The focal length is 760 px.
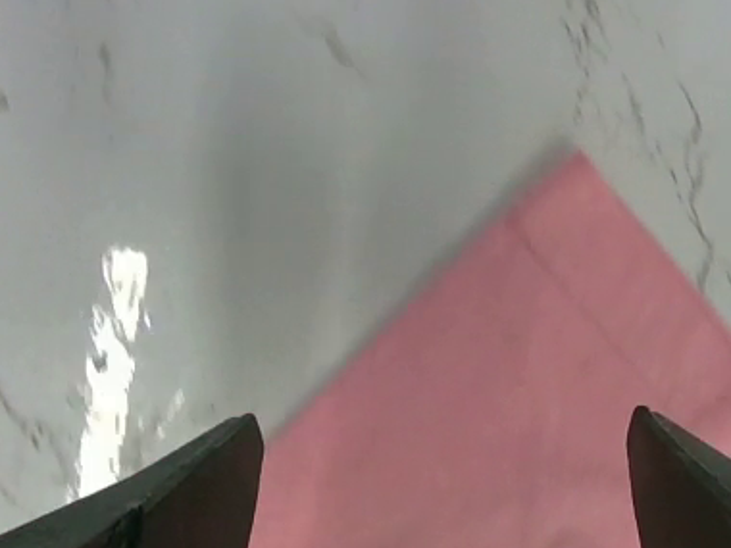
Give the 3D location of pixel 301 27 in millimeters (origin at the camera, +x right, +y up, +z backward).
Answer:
(-14, 54, -174)

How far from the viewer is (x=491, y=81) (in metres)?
0.179

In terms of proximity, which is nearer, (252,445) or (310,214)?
(252,445)

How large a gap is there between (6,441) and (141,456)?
0.099ft

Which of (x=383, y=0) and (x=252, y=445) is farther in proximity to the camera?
(x=383, y=0)

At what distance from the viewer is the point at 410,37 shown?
6.93 inches

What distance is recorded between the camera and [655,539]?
0.123 metres

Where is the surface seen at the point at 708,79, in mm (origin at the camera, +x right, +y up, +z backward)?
(85, 49, -183)

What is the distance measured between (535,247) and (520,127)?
0.029 m

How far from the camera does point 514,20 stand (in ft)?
0.582

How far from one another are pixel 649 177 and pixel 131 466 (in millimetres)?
146

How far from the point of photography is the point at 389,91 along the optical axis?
0.582 ft

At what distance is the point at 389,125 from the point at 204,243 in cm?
5.0

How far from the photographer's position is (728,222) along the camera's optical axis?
0.620 ft

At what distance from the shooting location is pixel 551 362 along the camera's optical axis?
0.191 metres

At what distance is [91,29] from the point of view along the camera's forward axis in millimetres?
171

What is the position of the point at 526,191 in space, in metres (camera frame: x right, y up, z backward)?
(0.039, 0.020, -0.184)

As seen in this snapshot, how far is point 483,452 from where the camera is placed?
19.3cm

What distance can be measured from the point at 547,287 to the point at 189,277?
0.086 metres

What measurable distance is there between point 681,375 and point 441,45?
10.6 centimetres
